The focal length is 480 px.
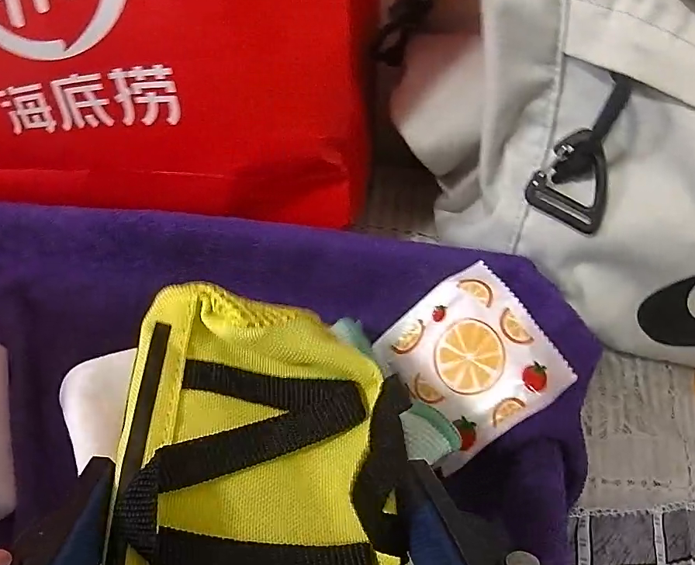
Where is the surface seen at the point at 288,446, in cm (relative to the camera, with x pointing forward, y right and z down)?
(10.7, -1.3, 3.8)

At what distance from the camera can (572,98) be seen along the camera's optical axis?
0.160 metres

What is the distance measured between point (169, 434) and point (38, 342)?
13.4 cm

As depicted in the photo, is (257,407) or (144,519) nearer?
(144,519)

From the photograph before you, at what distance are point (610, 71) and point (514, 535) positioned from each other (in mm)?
163

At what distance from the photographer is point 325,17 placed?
14.6cm

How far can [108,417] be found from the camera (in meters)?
0.127

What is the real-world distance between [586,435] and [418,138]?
14.5 centimetres

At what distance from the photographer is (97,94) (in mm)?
169

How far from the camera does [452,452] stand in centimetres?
15.5

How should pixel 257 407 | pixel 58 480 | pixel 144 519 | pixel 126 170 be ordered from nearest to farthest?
pixel 144 519
pixel 257 407
pixel 58 480
pixel 126 170

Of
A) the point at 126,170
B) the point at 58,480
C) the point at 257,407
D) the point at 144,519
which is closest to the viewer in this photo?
the point at 144,519

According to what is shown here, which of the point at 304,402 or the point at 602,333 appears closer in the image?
the point at 304,402

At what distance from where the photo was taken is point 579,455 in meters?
0.141

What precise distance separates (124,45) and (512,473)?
0.679 feet

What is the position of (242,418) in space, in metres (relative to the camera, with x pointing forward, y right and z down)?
(0.111, -0.025, 0.033)

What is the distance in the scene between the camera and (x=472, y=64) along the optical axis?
0.590 ft

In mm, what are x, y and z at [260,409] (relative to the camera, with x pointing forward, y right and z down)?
(114, -21, 31)

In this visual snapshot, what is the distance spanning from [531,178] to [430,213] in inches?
3.40

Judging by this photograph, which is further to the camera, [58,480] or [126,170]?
[126,170]

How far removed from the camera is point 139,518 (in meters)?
0.081

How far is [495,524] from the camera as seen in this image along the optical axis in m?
0.142

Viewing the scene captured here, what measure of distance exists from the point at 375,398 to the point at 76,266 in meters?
0.170
